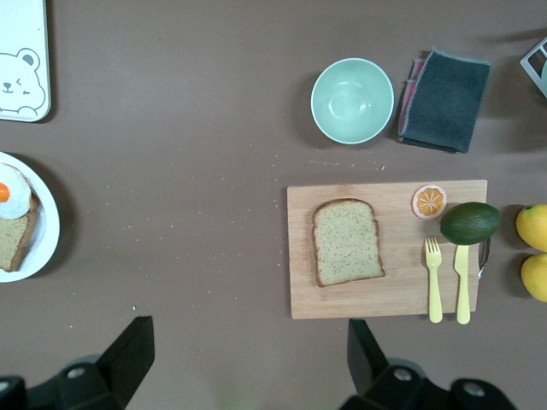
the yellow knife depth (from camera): 22 in
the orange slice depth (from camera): 21 in
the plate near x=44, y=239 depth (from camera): 22 in
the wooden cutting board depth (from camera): 23 in
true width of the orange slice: 2 in
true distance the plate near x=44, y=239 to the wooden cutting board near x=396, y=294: 24 in
